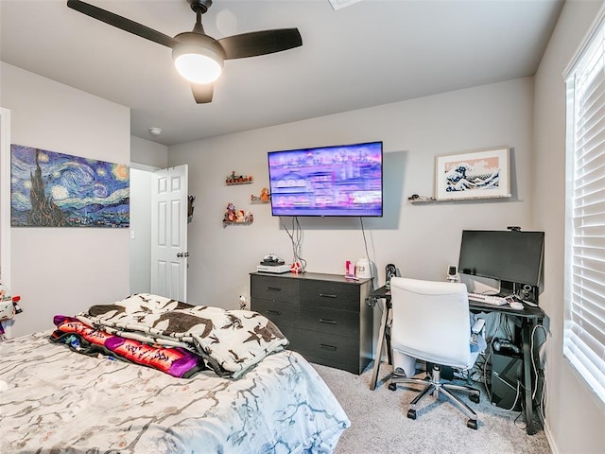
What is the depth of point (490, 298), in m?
2.22
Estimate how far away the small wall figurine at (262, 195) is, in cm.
368.2
